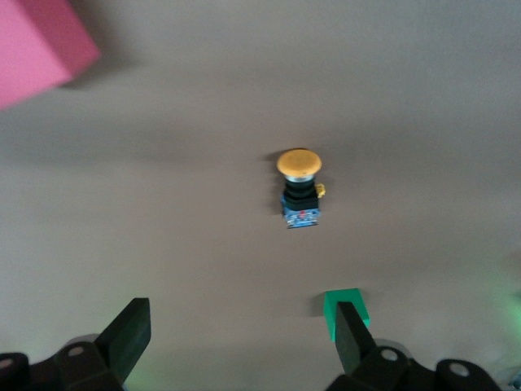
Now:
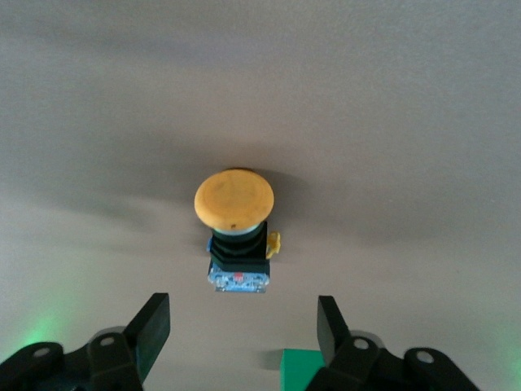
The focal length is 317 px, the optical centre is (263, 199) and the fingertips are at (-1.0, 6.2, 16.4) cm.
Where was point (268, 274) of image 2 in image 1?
[320, 208]
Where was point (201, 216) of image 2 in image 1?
[285, 172]
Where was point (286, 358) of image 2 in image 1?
[330, 299]
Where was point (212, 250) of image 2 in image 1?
[285, 198]
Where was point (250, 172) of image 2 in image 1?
[305, 149]
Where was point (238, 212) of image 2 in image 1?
[305, 167]
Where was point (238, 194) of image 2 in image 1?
[301, 159]
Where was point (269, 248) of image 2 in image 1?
[318, 192]
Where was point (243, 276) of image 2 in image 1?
[305, 212]
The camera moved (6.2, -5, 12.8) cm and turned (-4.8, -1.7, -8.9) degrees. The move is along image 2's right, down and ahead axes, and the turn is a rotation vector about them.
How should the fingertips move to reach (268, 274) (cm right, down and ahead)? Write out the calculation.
Same point in image 1: (320, 208)
Lens distortion: small
Corrected for the turn = (320, 208) rotated by (4.8, 1.7, 8.9) degrees = (330, 191)
Shift in y = 191 - 274 = -83 px
Pixels from centre = 191 - 199 = -8 px
Depth = (focal length * move down - pixels from centre * move ahead) / shift = (317 * (-5) - (-8) * 12.8) / (-83) = (-1585 - (-102.4)) / (-83) = -1482.6 / (-83) = 17.9 cm
Right of the camera = (x - centre x) * depth / focal length = (268 - 263) * 17.9 / 317 = 0.3 cm
Down from the camera = (y - centre y) * depth / focal length = (274 - 199) * 17.9 / 317 = 4.2 cm
Offset = (right, down, depth) - fingertips = (0.3, 4.2, 17.9) - (-1.0, 6.2, 16.4) = (1.3, -2.0, 1.5) cm
Between the fingers? no
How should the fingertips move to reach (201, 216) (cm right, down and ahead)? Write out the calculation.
Same point in image 1: (285, 172)
Lens distortion: small
Corrected for the turn = (285, 172) rotated by (4.8, 1.7, 8.9) degrees = (301, 150)
Shift in x = 301 - 201 = 100 px
Pixels from centre = 301 - 263 = 38 px
Depth = (focal length * move right - pixels from centre * move ahead) / shift = (317 * 6.2 - 38 * 12.8) / 100 = (1965.4 - 486.4) / 100 = 1479 / 100 = 14.8 cm
Right of the camera = (x - centre x) * depth / focal length = (201 - 263) * 14.8 / 317 = -2.9 cm
Down from the camera = (y - centre y) * depth / focal length = (216 - 199) * 14.8 / 317 = 0.8 cm
Offset = (right, down, depth) - fingertips = (-2.9, 0.8, 14.8) - (-1.0, 6.2, 16.4) = (-1.9, -5.4, -1.6) cm
Between the fingers? no
